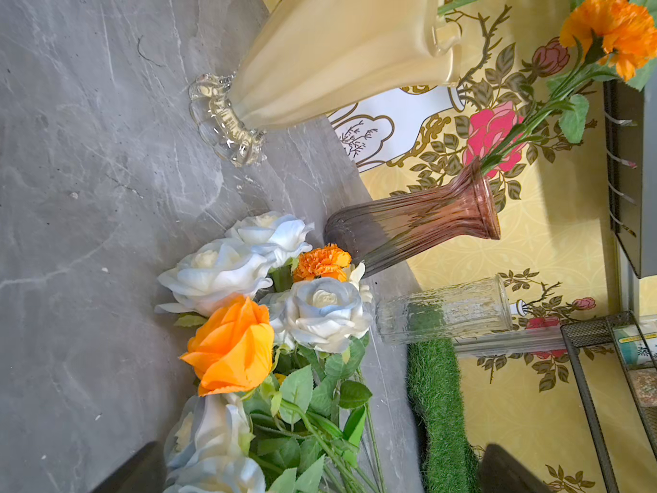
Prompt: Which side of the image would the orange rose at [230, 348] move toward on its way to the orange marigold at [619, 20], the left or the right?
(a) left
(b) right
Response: b

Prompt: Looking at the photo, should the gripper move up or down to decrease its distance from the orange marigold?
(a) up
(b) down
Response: a

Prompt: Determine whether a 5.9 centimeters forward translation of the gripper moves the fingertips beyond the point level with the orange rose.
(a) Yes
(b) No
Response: b

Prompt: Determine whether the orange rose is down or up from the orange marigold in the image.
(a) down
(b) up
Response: a

